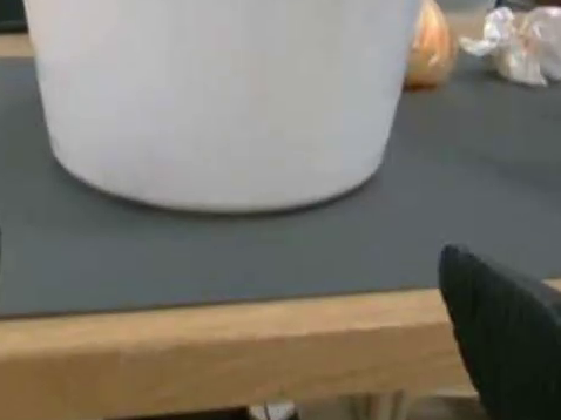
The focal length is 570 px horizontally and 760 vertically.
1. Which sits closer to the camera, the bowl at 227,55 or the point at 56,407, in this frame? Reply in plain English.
Of the point at 56,407 and the bowl at 227,55, the one nearer the lens is the point at 56,407.
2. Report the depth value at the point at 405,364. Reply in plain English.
The photo places the point at 405,364 at a depth of 8.9 inches.
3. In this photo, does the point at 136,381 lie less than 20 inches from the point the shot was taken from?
yes
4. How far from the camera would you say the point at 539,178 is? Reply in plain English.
The point at 539,178 is at a depth of 13.6 inches.
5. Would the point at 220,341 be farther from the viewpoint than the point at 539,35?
no
